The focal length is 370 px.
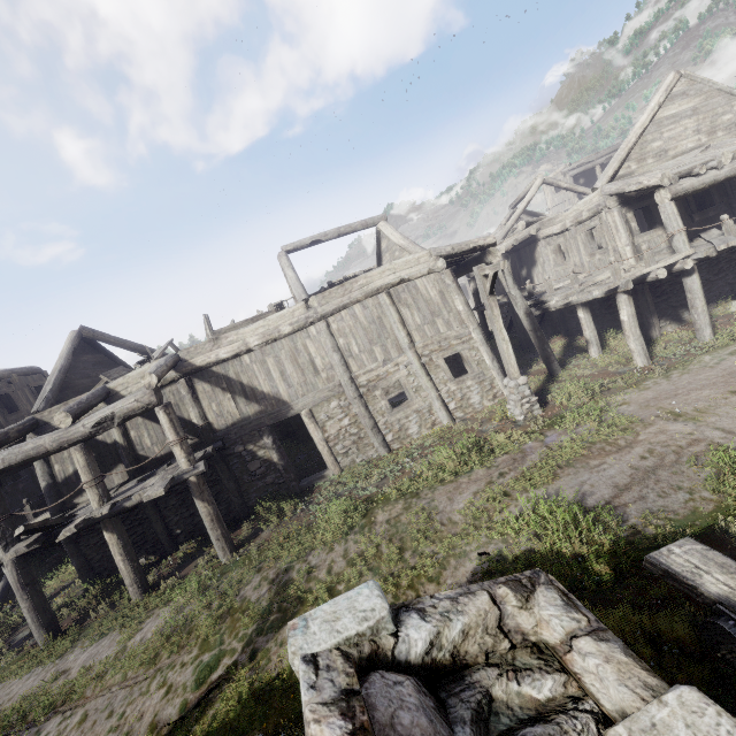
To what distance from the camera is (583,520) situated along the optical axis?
20.4 feet

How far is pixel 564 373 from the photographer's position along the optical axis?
526 inches

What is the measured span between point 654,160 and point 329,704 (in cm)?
1936

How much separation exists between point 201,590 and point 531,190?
1024 inches

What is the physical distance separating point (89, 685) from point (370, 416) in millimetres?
8886

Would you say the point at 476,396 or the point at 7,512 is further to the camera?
the point at 476,396

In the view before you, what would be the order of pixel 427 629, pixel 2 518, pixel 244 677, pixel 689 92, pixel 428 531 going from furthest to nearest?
pixel 689 92
pixel 2 518
pixel 428 531
pixel 244 677
pixel 427 629

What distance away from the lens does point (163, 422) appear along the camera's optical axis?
31.4ft

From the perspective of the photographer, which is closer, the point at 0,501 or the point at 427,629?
the point at 427,629

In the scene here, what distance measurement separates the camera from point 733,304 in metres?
13.6

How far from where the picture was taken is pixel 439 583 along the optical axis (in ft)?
20.2

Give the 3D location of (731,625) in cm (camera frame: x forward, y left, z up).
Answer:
(267, -264, -186)

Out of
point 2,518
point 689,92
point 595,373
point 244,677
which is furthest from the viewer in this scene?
point 689,92

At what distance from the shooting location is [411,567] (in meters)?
6.80

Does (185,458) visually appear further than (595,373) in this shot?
No

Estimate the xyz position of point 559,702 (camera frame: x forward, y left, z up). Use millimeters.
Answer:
(1584, -824, -1438)

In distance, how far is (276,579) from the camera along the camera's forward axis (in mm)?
8023

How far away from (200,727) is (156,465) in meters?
7.91

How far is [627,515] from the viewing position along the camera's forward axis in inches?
240

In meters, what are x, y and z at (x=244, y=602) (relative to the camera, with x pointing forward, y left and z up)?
(7.70, 2.59, -4.90)

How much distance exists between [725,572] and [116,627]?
11.1 m

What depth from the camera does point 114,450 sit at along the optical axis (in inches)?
452

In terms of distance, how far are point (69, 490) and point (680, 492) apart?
15.4 meters
